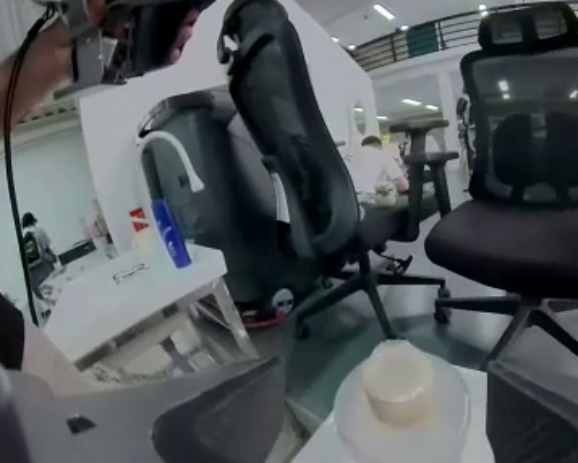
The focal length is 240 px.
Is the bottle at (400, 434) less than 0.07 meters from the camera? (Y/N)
N.
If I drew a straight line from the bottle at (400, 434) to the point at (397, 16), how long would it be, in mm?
7537
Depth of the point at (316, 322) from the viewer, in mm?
1056
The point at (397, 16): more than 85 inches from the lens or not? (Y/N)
Y.
